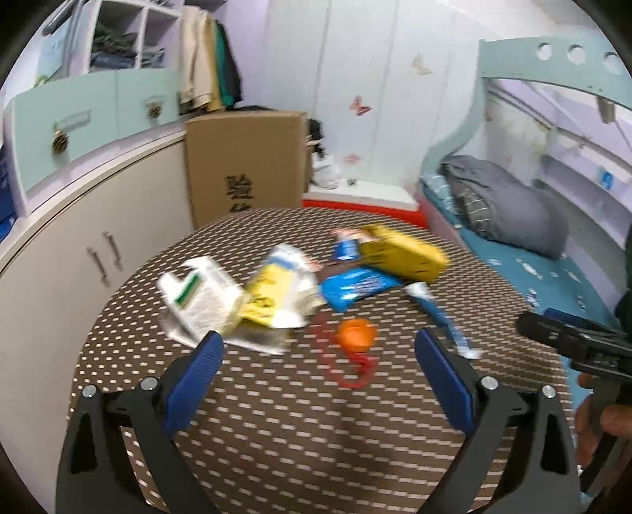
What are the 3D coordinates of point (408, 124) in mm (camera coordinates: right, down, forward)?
(581, -892, 1298)

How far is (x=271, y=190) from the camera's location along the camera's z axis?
2.866 feet

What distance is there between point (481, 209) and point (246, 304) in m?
1.211

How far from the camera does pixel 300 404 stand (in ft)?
0.522

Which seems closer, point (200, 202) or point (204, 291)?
point (204, 291)

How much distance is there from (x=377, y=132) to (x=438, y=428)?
157.1 cm

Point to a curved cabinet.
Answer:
[79, 245]

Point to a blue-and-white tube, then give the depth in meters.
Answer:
(442, 316), 0.222 meters

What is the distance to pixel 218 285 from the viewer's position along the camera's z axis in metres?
0.211

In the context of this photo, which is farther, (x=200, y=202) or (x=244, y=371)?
(x=200, y=202)

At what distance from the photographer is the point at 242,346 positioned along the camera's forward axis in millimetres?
193

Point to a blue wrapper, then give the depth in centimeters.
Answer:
[358,287], 24.2 centimeters

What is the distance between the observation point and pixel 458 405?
62mm

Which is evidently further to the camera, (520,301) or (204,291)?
(520,301)

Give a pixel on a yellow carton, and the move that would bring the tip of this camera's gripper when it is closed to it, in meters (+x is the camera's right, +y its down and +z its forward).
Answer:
[403,253], offset (0.088, -0.045, 0.109)

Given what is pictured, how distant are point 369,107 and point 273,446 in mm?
1598

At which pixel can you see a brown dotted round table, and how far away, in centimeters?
(277,415), 14.9 centimeters

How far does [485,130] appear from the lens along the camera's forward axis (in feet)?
4.044

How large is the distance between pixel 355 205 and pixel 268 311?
48.04 inches

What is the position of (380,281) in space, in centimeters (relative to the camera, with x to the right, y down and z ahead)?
(6.8, 2.0, 25.8)

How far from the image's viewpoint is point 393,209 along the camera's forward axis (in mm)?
1326

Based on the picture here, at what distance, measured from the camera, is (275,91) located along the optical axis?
1179 mm

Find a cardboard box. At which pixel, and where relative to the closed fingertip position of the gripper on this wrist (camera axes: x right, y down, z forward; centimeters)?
(245, 166), offset (-26.3, -38.5, 67.4)
